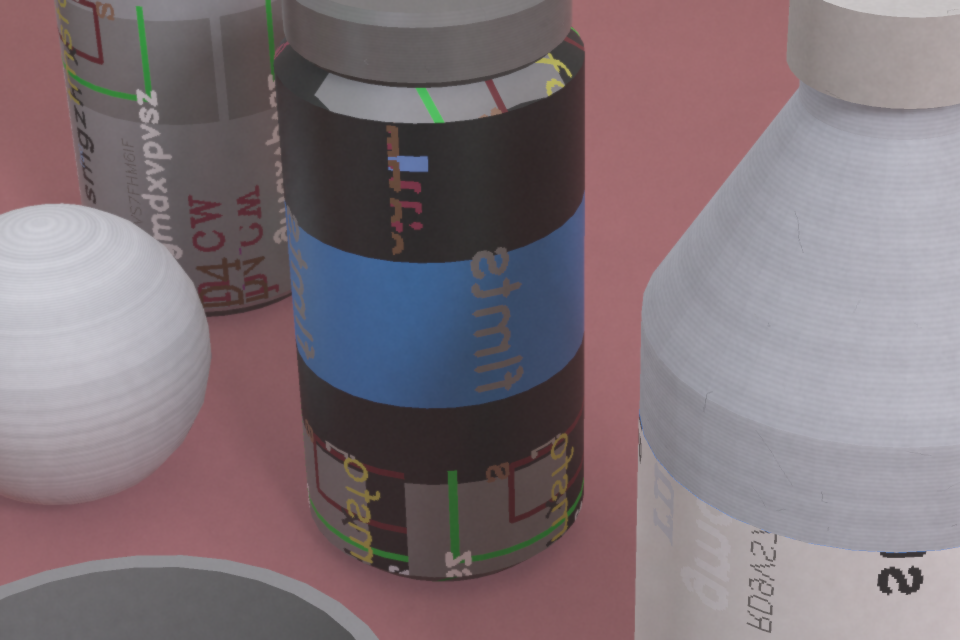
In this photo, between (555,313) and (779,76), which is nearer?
(555,313)

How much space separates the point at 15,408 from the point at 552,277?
0.380ft

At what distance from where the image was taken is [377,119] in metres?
0.40

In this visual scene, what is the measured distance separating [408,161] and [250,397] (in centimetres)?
13.8

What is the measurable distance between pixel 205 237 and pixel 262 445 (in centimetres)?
6.2

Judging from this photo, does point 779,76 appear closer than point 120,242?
No

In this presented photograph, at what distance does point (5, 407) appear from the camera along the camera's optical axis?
1.479 feet

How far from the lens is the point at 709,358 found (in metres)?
0.30

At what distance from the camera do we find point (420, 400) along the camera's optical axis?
0.43 m

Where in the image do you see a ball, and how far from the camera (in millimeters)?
[92, 354], 451 millimeters

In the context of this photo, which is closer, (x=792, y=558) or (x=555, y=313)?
(x=792, y=558)

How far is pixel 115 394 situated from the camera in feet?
1.49

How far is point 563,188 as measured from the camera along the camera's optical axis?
423mm

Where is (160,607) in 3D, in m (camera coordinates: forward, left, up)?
(0.341, 0.050, -0.045)

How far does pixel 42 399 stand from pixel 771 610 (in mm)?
194

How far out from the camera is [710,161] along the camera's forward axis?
62.5 cm

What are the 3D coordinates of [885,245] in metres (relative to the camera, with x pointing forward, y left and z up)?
(0.290, -0.054, 0.010)

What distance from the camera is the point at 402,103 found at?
15.79 inches
